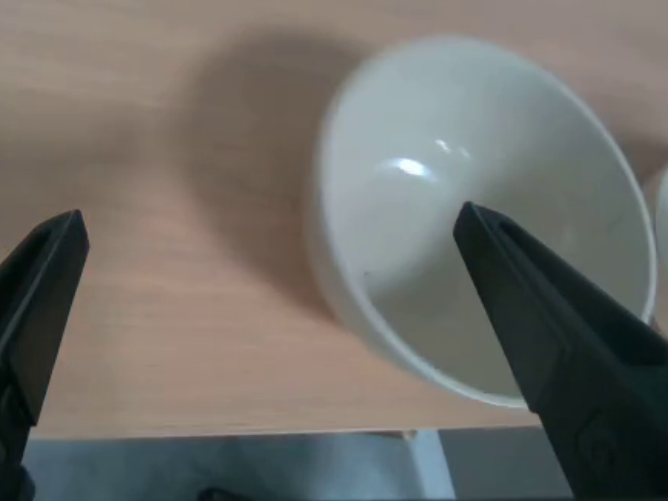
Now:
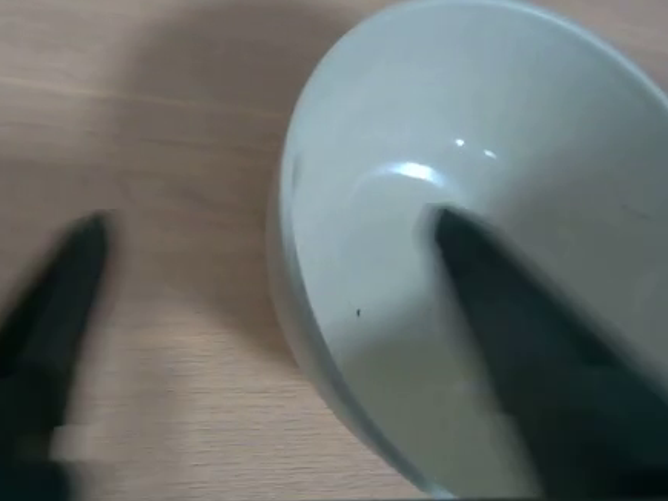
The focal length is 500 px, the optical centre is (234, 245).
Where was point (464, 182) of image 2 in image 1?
[448, 174]
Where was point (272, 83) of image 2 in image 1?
[298, 100]
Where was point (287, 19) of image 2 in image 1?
[310, 50]
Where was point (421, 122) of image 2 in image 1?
[413, 130]
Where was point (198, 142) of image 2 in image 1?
[243, 143]
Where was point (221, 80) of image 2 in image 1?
[260, 97]
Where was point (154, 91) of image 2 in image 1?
[210, 105]
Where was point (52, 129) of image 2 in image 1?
[137, 132]
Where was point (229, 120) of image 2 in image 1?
[266, 128]
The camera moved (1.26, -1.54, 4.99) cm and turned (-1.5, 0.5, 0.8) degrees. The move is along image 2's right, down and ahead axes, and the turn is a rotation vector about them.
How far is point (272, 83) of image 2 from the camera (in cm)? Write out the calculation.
In image 1: (298, 100)
Lens distortion: small
Without the rotation = (298, 100) rotated by (1.5, -0.5, -0.8) degrees = (292, 85)
Shift in x = 292 − 272 = 20 px
Pixels from centre = 292 − 234 = 58 px
Depth = (focal length × move right − pixels from centre × move ahead) ÷ shift = (500 × 1.26 − 58 × 4.99) ÷ 20 = (630 − 289.42) ÷ 20 = 340.58 ÷ 20 = 17.0 cm
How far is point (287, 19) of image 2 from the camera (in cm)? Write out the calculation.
In image 1: (310, 50)
Lens distortion: small
Without the rotation = (310, 50) rotated by (1.5, -0.5, -0.8) degrees = (303, 34)
Shift in x = 303 − 287 = 16 px
Pixels from centre = 303 − 234 = 69 px
Depth = (focal length × move right − pixels from centre × move ahead) ÷ shift = (500 × 1.26 − 69 × 4.99) ÷ 16 = (630 − 344.31) ÷ 16 = 285.69 ÷ 16 = 17.9 cm
